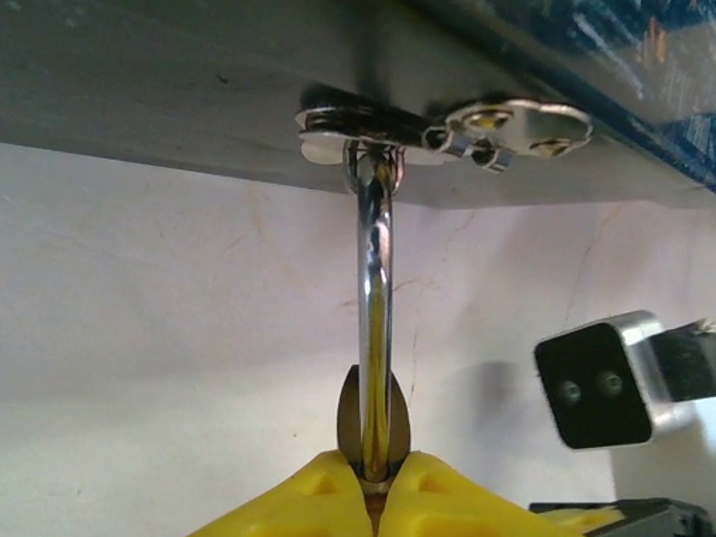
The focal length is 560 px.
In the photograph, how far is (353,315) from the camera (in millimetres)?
158

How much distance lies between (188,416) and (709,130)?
0.12 meters

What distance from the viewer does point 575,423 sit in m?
0.19

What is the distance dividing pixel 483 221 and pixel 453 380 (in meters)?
0.06

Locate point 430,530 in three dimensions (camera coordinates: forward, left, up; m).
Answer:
(0.070, -0.009, -0.033)

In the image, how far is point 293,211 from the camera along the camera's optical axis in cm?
13.9

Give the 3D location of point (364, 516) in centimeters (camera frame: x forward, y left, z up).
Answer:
(7.0, -0.1, -3.2)

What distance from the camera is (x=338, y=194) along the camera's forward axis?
0.15 m

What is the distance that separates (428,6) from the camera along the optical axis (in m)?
0.04

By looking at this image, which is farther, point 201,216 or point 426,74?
point 201,216

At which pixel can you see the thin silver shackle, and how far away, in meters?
(371, 270), 0.075 meters

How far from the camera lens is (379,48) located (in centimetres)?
4.5

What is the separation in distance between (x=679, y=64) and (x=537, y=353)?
14.0cm

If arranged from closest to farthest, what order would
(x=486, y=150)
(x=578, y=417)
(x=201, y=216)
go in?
(x=486, y=150)
(x=201, y=216)
(x=578, y=417)

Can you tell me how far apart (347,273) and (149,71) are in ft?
0.35

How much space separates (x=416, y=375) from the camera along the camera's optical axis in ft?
0.59

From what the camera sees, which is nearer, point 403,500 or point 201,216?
point 403,500

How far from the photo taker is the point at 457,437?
20.3 cm
